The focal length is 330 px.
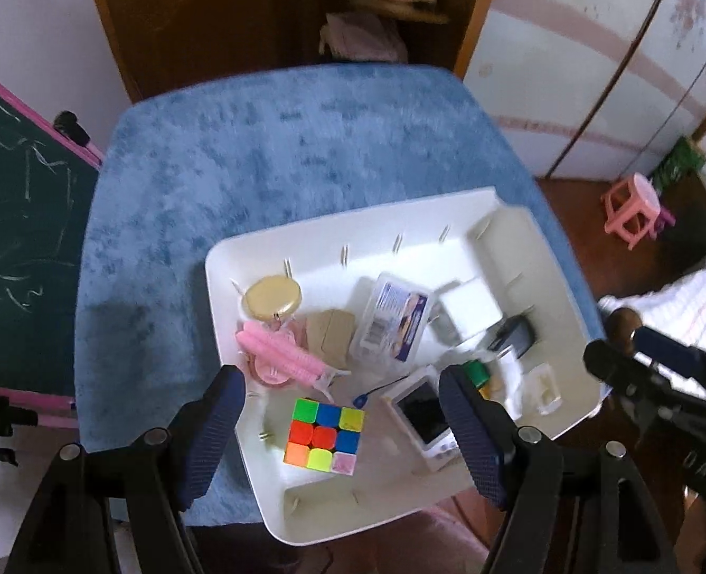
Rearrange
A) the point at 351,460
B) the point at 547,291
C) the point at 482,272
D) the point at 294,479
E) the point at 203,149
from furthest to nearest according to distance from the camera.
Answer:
the point at 203,149 → the point at 482,272 → the point at 547,291 → the point at 294,479 → the point at 351,460

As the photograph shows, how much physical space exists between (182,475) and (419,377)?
242mm

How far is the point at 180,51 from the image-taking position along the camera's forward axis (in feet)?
3.181

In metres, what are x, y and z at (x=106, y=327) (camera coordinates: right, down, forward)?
(-0.273, 0.046, 0.284)

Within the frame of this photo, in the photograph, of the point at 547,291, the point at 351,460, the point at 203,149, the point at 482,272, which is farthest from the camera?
the point at 203,149

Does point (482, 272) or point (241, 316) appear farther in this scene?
point (482, 272)

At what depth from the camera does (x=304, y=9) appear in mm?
943

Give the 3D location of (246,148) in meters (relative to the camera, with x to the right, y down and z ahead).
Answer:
(-0.143, -0.189, 0.398)

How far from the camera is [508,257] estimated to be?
0.337 metres

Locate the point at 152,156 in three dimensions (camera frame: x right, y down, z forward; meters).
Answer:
(-0.291, -0.192, 0.381)

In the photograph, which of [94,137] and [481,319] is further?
[94,137]

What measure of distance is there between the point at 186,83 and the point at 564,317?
161.6cm

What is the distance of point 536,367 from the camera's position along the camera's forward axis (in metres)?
0.307

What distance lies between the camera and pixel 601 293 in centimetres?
116.5

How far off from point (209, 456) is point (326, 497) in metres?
0.221

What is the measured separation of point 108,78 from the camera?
82.9 cm

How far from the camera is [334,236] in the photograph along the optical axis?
0.289 m

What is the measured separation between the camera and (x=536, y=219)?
1.312ft

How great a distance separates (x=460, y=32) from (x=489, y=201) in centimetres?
70.5

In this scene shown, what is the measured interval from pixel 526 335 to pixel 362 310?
0.581 feet

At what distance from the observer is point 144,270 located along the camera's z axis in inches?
12.40

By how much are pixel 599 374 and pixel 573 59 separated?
1.198m

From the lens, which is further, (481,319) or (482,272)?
(482,272)
